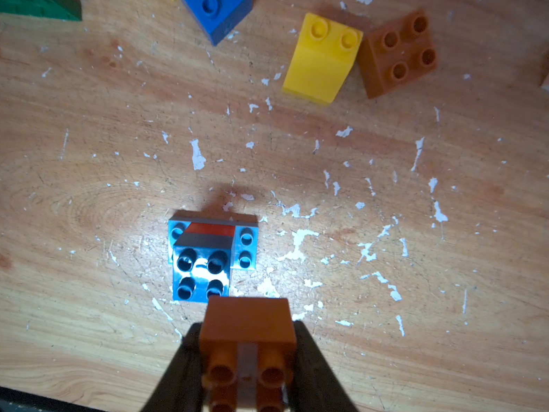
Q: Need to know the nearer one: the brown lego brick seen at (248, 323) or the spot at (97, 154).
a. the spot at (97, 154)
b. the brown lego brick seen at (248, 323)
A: b
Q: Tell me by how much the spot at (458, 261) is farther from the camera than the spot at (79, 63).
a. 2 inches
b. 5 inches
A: a
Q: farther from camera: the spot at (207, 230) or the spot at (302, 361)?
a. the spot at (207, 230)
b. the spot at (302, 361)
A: a
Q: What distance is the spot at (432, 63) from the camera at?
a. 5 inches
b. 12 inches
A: a
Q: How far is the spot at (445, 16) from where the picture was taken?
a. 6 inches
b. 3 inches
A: a
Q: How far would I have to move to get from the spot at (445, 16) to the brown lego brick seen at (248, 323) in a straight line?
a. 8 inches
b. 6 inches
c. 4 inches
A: a
